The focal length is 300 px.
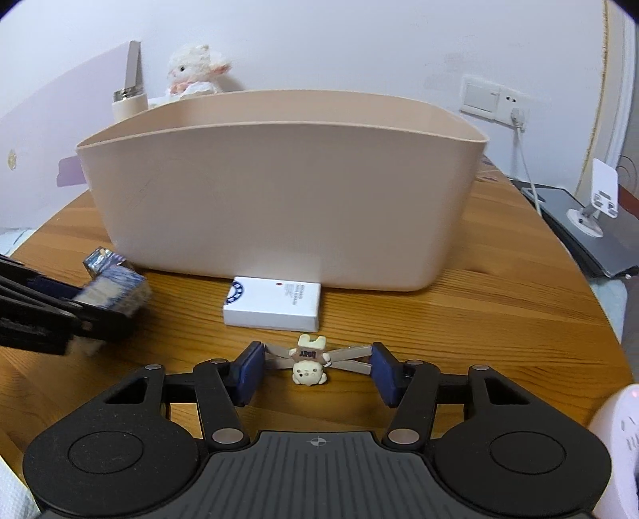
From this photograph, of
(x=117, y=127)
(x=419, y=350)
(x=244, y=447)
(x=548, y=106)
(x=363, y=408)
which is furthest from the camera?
(x=548, y=106)

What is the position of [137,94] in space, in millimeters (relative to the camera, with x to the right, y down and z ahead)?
(-294, -298, 343)

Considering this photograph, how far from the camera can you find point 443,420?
13.5 cm

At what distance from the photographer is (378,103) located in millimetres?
275

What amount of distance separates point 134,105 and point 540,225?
62.6 centimetres

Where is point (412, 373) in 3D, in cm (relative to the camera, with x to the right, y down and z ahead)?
(3.2, 3.3, 9.6)

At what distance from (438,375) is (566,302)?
0.744 ft

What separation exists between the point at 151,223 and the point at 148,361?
0.090 m

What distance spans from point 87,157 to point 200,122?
0.626ft

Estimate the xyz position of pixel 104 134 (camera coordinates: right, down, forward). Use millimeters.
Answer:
(-185, -125, 182)

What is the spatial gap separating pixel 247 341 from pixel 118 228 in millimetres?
131

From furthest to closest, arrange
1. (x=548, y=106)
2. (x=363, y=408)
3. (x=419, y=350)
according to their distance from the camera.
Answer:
(x=548, y=106) > (x=419, y=350) > (x=363, y=408)

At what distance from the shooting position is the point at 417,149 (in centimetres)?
12.7

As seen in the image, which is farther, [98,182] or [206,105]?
[206,105]

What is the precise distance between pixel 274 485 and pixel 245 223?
146 millimetres

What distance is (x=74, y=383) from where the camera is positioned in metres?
0.137

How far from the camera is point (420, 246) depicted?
0.169m

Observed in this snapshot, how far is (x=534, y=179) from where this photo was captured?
22.52 inches

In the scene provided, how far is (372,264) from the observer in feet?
0.595

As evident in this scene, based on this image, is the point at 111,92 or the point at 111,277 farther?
the point at 111,92

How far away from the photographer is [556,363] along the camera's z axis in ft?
0.520

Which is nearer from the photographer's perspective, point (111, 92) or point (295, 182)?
point (295, 182)

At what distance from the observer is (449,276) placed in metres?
0.228
